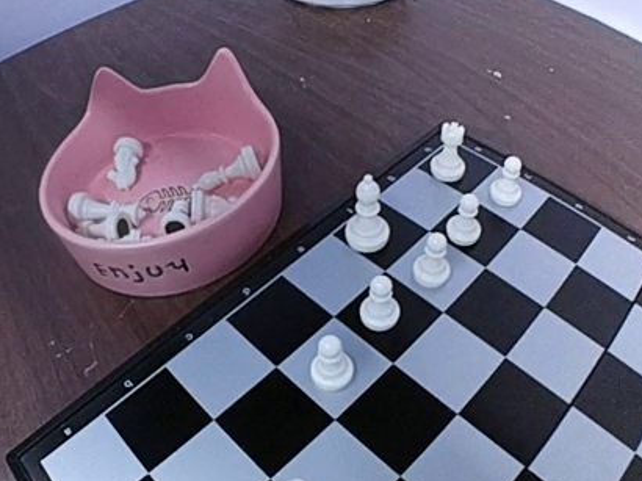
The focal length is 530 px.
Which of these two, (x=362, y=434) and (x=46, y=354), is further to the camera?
(x=46, y=354)

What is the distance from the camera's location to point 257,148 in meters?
0.284

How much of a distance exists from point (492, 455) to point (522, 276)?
0.272 ft

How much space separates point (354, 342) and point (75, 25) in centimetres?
46.8

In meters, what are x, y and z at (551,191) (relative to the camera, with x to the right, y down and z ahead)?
(0.119, -0.025, 0.256)

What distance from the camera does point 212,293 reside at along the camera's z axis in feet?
0.801

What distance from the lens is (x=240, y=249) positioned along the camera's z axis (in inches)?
9.61

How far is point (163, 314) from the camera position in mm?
238

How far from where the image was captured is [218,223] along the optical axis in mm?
223

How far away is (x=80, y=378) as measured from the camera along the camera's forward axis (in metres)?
0.216

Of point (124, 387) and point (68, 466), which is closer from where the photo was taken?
point (68, 466)

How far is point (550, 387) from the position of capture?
0.609 feet

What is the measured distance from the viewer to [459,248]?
9.21 inches

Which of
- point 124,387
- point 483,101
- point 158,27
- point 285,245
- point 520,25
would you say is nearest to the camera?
point 124,387

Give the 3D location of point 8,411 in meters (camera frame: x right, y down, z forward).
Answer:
(-0.141, 0.077, 0.204)

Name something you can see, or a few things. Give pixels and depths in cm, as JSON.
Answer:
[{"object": "black-and-grey checkered board", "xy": [528, 405], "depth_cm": 18.2}]

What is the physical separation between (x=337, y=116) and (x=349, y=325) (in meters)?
0.167

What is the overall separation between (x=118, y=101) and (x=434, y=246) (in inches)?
7.83
